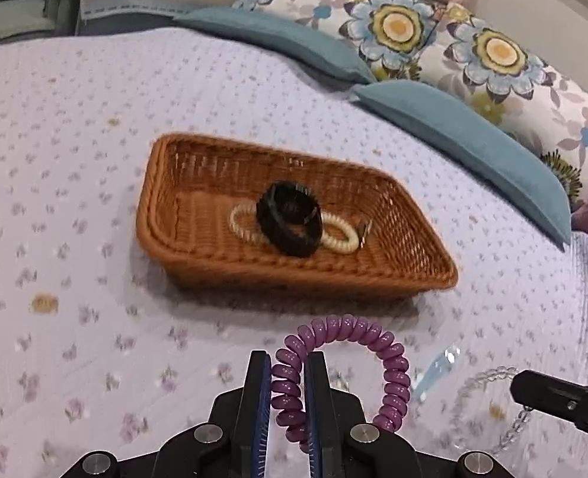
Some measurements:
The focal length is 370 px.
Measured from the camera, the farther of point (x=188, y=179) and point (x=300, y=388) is point (x=188, y=179).
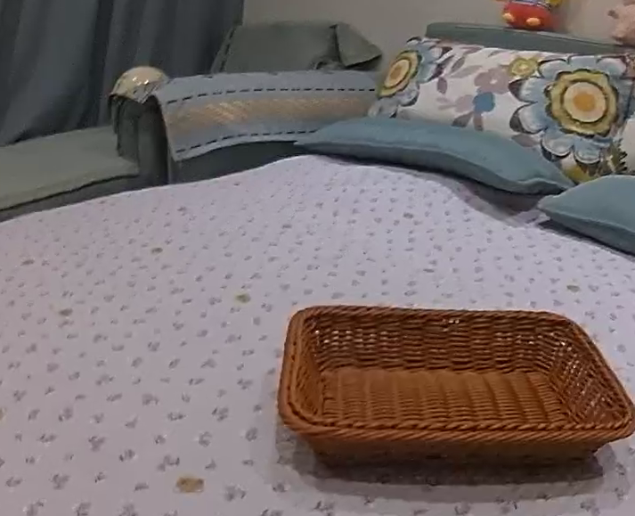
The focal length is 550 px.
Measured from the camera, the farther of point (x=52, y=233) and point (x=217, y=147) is point (x=217, y=147).
